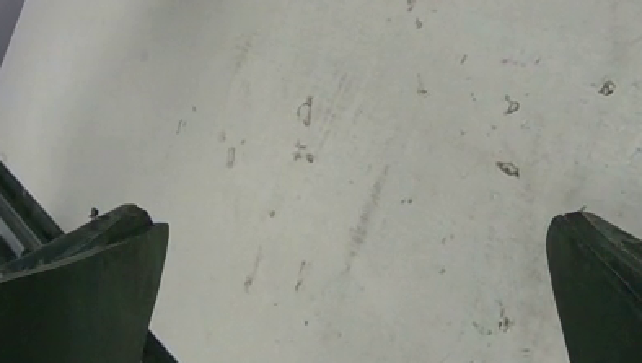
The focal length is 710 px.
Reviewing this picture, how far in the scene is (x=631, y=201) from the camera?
8.55 inches

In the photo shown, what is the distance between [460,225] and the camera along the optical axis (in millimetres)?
264

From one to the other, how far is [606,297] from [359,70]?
8.76 inches

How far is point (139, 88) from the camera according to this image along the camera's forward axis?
482mm

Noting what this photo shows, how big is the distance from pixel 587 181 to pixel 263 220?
170 mm

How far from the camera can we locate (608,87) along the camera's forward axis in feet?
0.76

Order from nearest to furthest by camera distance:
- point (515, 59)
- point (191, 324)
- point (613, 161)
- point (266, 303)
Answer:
point (613, 161) → point (515, 59) → point (266, 303) → point (191, 324)

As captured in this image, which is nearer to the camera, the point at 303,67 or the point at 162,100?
the point at 303,67

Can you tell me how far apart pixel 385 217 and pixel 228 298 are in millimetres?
108

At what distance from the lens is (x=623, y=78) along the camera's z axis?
0.23m

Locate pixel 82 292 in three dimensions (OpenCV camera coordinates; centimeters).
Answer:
(-3.6, 1.7, 11.1)

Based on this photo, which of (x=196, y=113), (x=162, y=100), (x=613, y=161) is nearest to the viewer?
(x=613, y=161)

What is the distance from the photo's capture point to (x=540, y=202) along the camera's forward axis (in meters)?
0.24

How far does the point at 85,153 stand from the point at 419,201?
31.8cm

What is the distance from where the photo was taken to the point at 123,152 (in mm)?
478

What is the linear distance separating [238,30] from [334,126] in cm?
11.2

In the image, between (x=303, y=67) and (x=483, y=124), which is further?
(x=303, y=67)

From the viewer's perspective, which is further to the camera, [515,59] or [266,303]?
[266,303]

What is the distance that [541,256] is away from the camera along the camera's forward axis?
237mm

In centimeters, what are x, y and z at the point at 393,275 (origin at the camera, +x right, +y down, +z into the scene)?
(2.9, 3.7, 28.3)

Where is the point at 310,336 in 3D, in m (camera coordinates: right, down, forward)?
(-0.004, 0.066, 0.311)

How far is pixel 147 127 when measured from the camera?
0.46m

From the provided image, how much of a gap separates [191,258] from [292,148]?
9.2 cm
